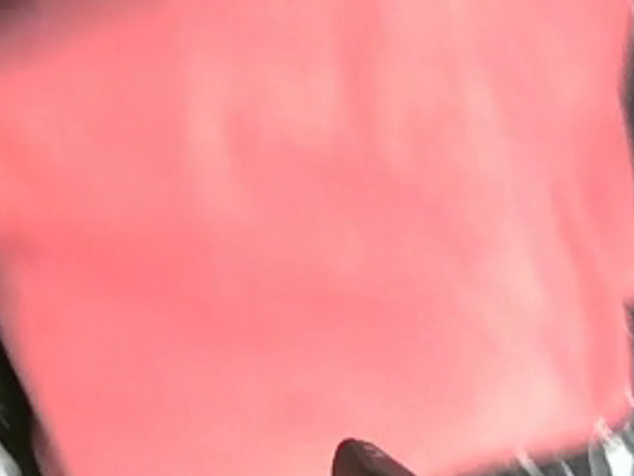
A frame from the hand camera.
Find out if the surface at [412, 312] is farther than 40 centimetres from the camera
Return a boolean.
False

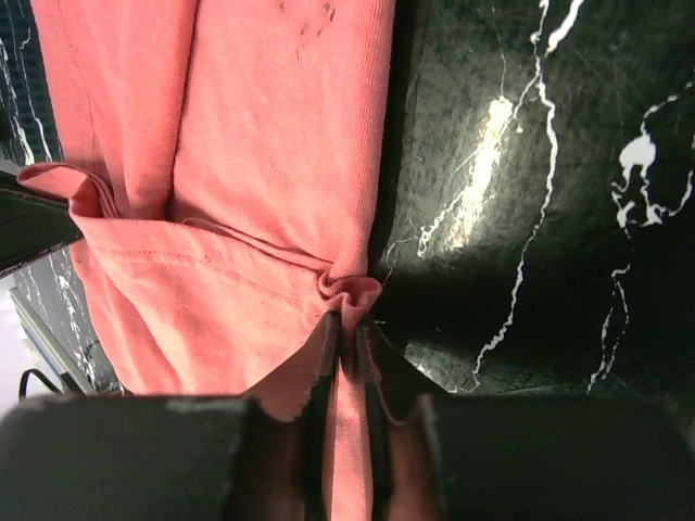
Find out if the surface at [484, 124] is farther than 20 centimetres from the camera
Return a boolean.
False

